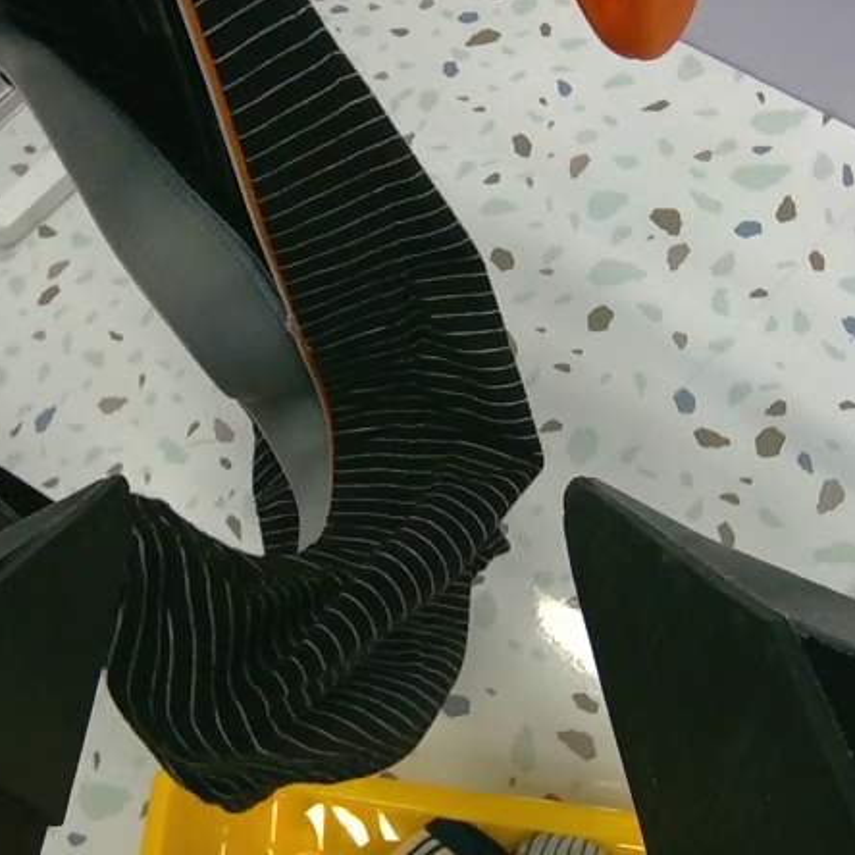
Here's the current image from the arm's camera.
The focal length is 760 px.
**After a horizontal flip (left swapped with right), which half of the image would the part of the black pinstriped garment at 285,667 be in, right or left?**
right

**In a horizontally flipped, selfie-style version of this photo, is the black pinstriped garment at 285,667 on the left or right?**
right

